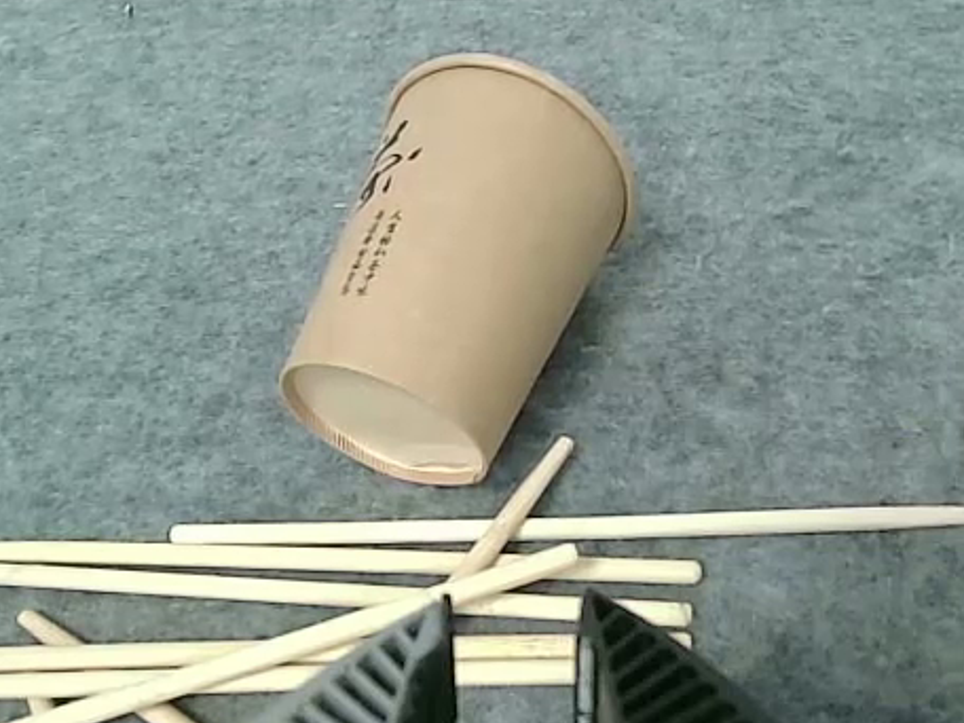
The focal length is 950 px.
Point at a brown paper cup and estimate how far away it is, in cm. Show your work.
Pixel: (495, 204)
Opposite edges: (360, 460), (550, 78)
Span in the image = sqrt((550 - 360)**2 + (460 - 78)**2) = 427 px
Actual span ~ 10.0 cm
Depth = focal length * actual span / span in the image = 950 * 10.0 / 427 = 22.2 cm
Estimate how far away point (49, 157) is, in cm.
33.2
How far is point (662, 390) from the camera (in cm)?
24.4
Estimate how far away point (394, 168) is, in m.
0.216
